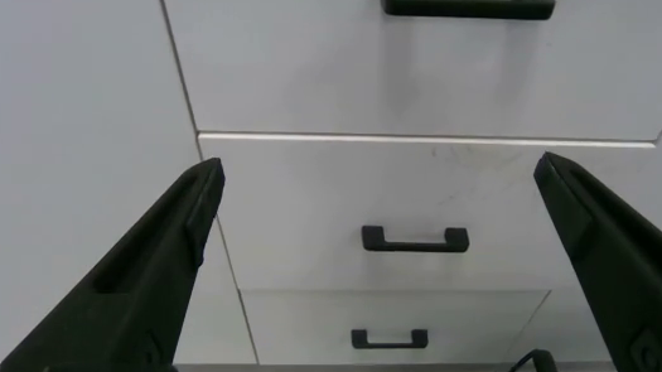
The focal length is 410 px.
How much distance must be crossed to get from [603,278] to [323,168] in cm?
25.6

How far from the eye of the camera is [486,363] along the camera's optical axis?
61.3 centimetres

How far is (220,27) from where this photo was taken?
0.261 metres

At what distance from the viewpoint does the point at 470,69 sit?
27.9cm

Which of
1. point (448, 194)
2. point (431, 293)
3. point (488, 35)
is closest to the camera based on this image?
point (488, 35)

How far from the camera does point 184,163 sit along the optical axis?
1.103 ft

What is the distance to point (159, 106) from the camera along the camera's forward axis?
0.302 meters

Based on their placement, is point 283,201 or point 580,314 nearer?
point 283,201

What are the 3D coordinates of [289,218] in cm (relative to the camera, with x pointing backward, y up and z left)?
(-37.6, -3.0, 3.7)

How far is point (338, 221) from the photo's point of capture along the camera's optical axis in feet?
1.243

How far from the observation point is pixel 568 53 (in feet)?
0.885

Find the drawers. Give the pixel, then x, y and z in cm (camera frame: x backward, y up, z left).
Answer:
[429, 76], at (-28.3, 7.6, -6.9)

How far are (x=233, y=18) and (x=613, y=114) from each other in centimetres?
28.4

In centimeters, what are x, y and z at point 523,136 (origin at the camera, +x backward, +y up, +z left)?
(-31.7, 3.9, -15.3)

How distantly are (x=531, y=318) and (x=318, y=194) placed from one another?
1.155 ft

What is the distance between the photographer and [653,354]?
0.076 m

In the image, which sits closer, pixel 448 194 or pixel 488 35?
pixel 488 35
